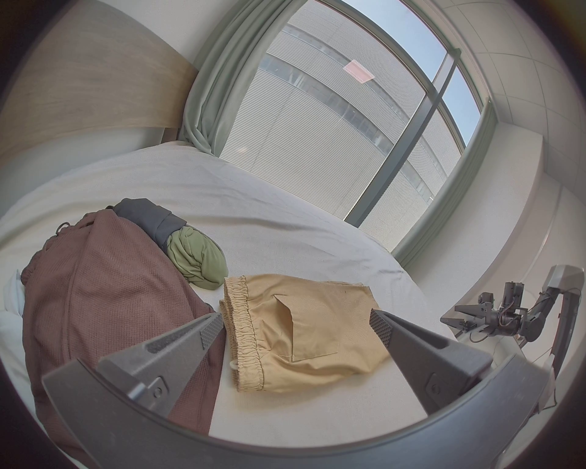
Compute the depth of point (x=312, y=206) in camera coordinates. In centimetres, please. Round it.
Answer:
About 118 cm
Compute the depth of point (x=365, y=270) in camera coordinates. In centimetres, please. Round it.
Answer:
About 68 cm
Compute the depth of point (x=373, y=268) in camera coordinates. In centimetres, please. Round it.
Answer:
About 75 cm
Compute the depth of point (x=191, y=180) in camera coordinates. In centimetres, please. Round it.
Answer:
About 50 cm
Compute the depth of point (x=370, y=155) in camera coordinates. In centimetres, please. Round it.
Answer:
About 123 cm
